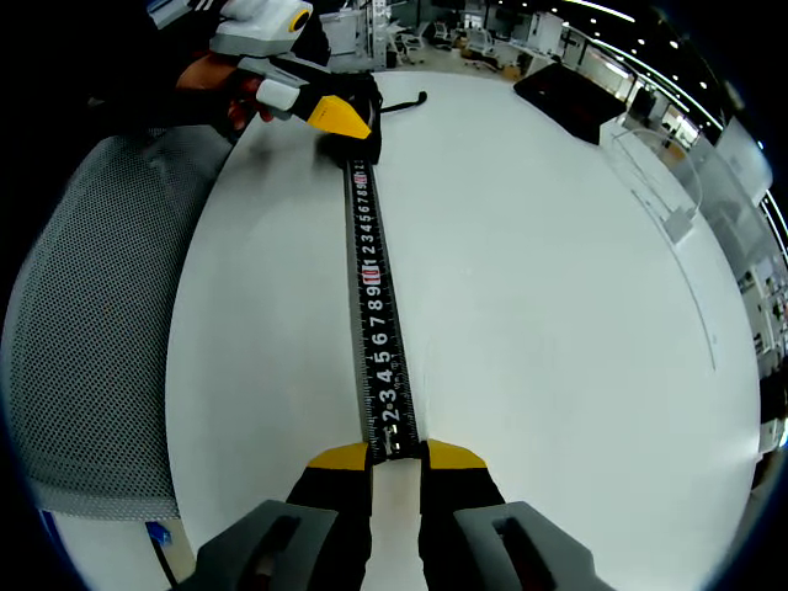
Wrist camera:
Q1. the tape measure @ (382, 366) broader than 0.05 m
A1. no

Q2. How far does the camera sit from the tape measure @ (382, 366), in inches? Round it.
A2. approx. 5 in

